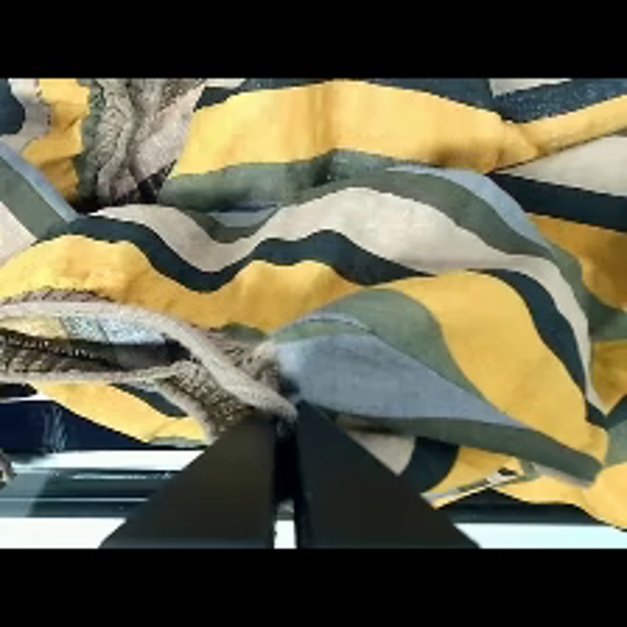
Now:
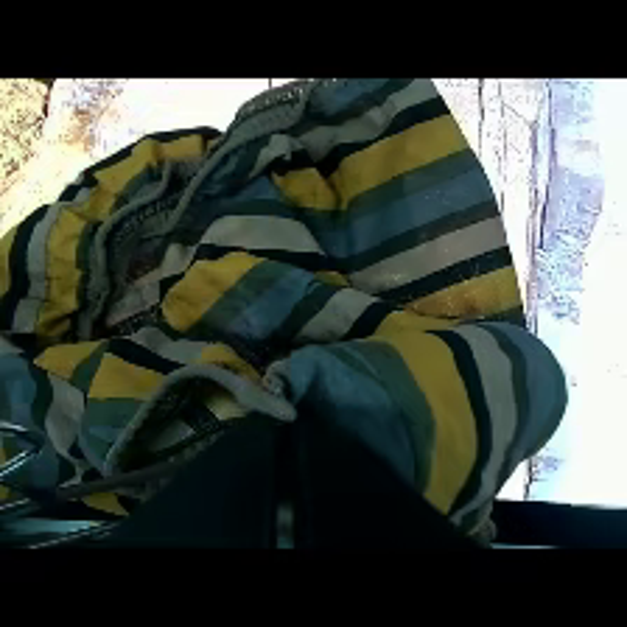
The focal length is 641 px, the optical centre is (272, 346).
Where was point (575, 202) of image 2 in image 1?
out of view
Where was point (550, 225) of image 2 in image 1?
out of view
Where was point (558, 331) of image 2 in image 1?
out of view
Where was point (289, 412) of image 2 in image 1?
on the gripper
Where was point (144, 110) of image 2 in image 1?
out of view
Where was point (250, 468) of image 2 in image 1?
on the gripper
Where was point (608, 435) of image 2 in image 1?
out of view
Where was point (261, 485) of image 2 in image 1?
on the gripper
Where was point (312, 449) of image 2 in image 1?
on the gripper
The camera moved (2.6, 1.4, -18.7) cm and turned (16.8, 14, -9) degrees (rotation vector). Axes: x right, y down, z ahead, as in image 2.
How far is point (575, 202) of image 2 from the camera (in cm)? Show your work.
In image 1: out of view, so can't triangulate
Estimated depth ≈ 50.8 cm
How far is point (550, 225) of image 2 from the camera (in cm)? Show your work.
In image 1: out of view, so can't triangulate
Estimated depth ≈ 50.8 cm
